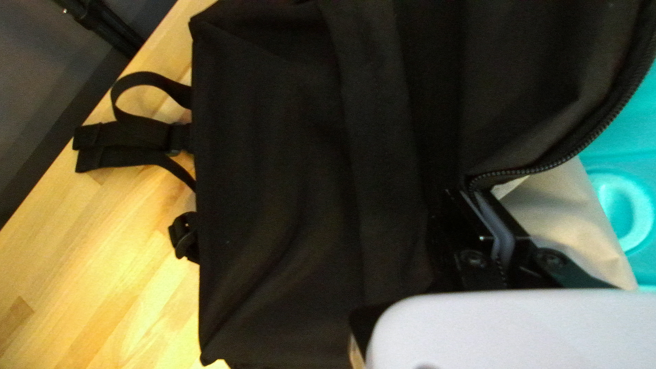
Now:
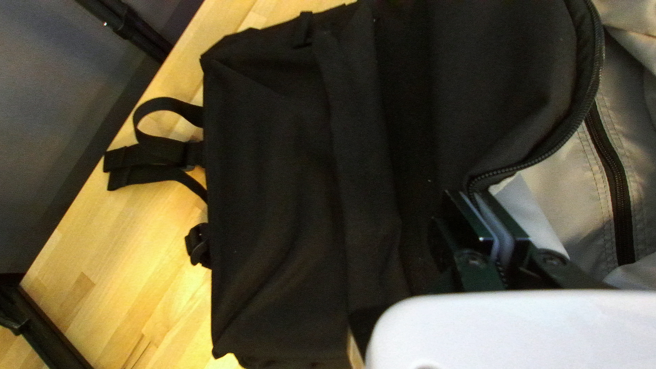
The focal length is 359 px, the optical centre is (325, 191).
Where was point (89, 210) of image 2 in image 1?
[32, 224]
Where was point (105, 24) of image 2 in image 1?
[64, 11]
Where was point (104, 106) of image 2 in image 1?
[60, 101]
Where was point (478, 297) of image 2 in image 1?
on the gripper
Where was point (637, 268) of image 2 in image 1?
hidden
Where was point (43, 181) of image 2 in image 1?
out of view
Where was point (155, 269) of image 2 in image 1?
[106, 298]
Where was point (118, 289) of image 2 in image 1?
[60, 318]
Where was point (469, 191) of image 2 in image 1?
on the gripper
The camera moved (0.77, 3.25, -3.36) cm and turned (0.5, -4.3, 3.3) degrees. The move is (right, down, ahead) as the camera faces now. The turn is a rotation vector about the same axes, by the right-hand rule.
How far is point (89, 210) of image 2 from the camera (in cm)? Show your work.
Same point in image 1: (32, 224)
Lens distortion: small
With the camera's turn undone = (32, 224) rotated by (-0.5, 4.3, -3.3) degrees = (76, 240)
Disparity in y = 240 - 210 = 30 px
Pixels from centre = 240 - 191 = 49 px
Depth = (focal length × move down - pixels from centre × move ahead) / disparity = (359 × 3.25 - 49 × (-3.36)) / 30 = (1166.75 - (-164.64)) / 30 = 1331.39 / 30 = 44.4 cm
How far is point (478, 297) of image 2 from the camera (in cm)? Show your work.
Same point in image 1: it moves with the camera, so can't triangulate
Depth by eye ≈ 8.1 cm
